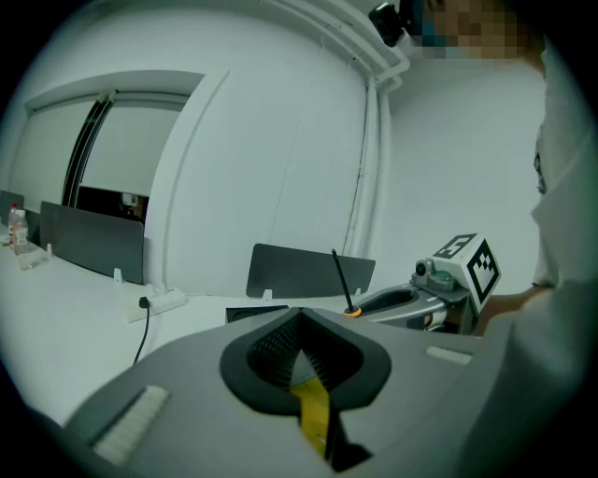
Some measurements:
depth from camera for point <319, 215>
Roughly 795 mm

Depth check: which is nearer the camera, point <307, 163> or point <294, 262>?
Point <294, 262>

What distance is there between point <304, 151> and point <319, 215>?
Roughly 368 mm

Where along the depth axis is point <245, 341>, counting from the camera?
Roughly 58 mm

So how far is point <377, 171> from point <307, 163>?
Roughly 656 mm

